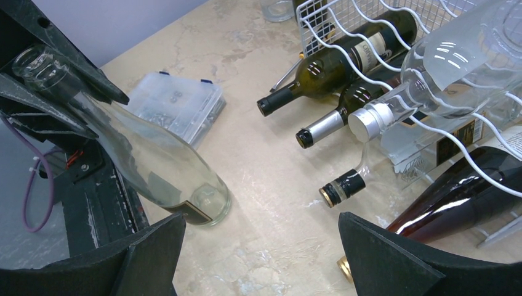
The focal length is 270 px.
quick one: gripper goes right, does it move toward the wine bottle at pixel (325, 72)? Answer yes or no.
Yes.

gripper goes 100mm forward, fingertips past the dark bottle at pixel (363, 92)? Answer yes or no.
No.

Are the fingers to the left of the dark bottle at pixel (363, 92)? Answer yes or no.
Yes.

Does forward motion of 510mm put the gripper's fingertips on the far side of the point level with the wine bottle at pixel (325, 72)? Answer yes or no.
Yes.

